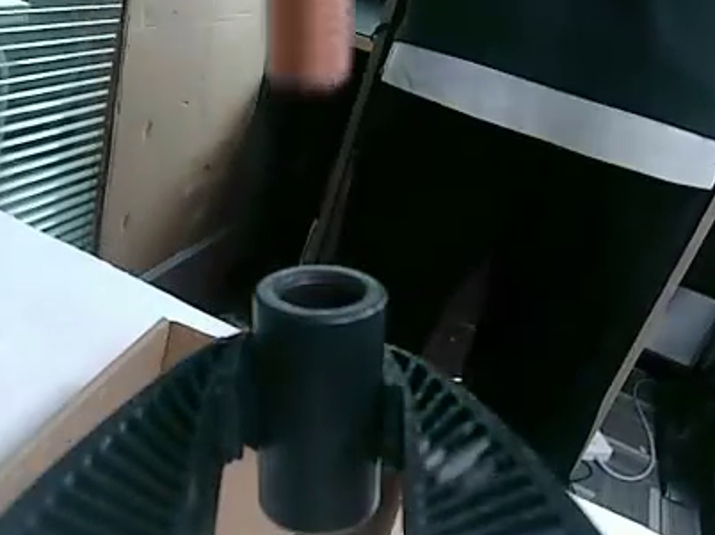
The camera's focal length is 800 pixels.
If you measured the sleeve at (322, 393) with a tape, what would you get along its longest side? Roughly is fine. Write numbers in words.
five centimetres
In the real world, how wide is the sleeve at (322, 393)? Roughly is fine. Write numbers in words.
two centimetres
